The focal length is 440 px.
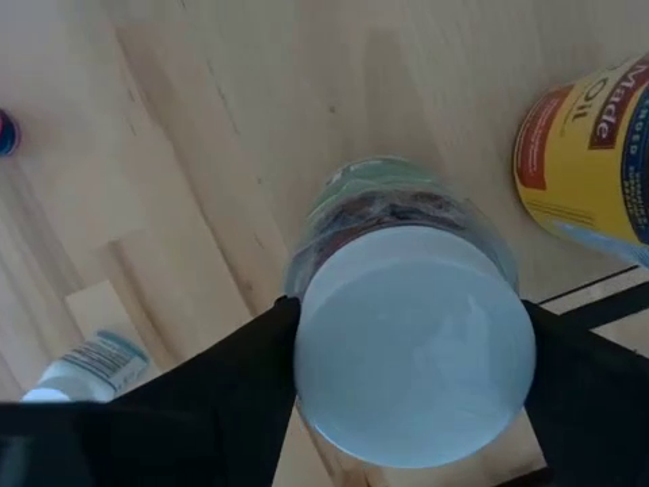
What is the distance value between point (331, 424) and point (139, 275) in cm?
31.8

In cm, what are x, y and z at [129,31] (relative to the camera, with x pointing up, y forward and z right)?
(15.5, 33.6, -14.2)

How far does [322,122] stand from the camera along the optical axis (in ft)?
0.638

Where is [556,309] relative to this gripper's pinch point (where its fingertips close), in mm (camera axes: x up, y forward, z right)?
(-13, 99, 94)

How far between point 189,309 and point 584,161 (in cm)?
32.0

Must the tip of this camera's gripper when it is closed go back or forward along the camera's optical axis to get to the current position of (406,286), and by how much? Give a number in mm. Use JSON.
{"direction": "back", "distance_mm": 25}

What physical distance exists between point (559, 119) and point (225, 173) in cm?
25.8

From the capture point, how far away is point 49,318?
1.255ft

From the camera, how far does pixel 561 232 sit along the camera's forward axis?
0.170m

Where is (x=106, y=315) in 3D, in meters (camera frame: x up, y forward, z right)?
(-0.060, 0.379, -0.178)

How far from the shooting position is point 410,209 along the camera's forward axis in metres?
0.107

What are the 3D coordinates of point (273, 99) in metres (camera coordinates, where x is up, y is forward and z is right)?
(0.062, 0.194, -0.021)

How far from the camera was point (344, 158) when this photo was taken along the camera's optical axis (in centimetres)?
19.6

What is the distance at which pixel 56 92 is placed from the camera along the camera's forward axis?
0.348m

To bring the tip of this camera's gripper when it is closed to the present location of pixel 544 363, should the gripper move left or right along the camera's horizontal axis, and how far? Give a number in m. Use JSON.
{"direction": "right", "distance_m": 0.022}

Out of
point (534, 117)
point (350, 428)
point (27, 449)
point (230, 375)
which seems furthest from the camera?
point (534, 117)

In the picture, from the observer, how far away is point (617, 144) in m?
0.113

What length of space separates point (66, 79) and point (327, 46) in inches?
9.87

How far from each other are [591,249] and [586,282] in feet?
0.054

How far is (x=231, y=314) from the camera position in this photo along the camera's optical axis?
1.219 feet

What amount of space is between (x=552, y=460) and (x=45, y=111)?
0.397m

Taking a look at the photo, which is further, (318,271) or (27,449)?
(318,271)

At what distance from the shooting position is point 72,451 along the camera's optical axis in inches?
1.42

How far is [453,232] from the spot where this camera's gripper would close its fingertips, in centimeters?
2.6

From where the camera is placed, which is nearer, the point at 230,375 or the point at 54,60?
the point at 230,375

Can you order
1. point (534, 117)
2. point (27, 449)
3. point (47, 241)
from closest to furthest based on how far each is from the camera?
point (27, 449), point (534, 117), point (47, 241)

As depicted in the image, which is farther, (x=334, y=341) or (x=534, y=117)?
(x=534, y=117)
